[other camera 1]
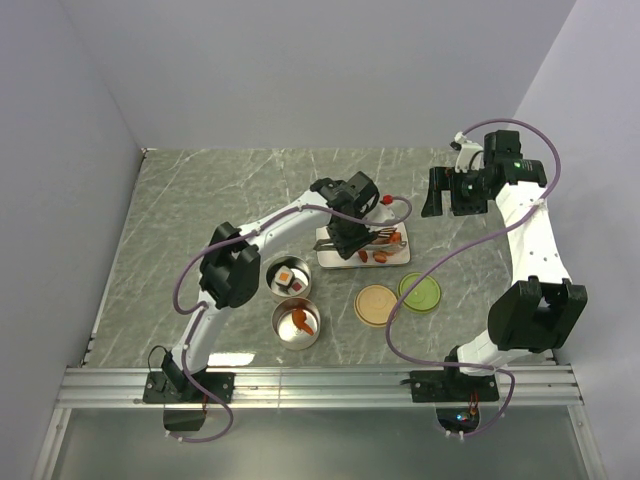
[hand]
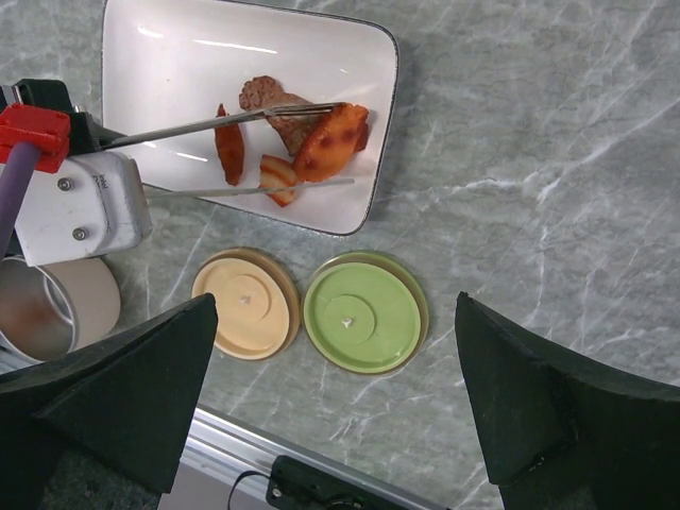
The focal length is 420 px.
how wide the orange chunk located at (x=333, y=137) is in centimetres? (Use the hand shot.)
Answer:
My estimate is 3.5 centimeters.
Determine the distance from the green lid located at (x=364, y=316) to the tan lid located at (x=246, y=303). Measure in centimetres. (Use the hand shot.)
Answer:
Roughly 11.5 centimeters.
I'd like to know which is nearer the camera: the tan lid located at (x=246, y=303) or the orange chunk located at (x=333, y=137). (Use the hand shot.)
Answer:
It's the orange chunk.
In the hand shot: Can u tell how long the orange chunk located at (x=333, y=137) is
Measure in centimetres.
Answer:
About 7.3 centimeters.
